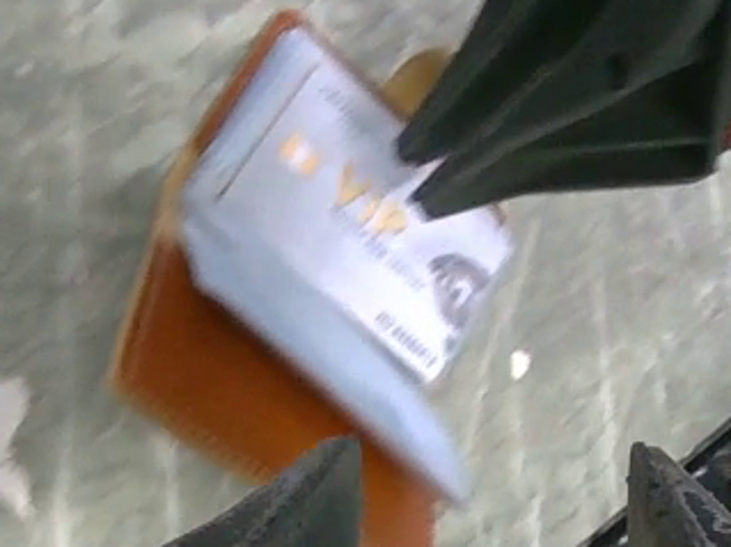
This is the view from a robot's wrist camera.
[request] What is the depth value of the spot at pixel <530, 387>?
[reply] 0.357 metres.
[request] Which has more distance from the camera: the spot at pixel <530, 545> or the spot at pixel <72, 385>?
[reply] The spot at pixel <530, 545>.
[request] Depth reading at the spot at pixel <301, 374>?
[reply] 0.274 metres.
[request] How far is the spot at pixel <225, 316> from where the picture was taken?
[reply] 0.269 metres.
